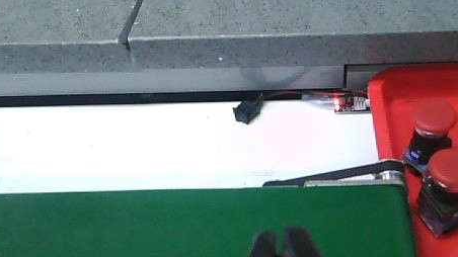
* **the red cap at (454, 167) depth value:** 15 inches
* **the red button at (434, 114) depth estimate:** 17 inches
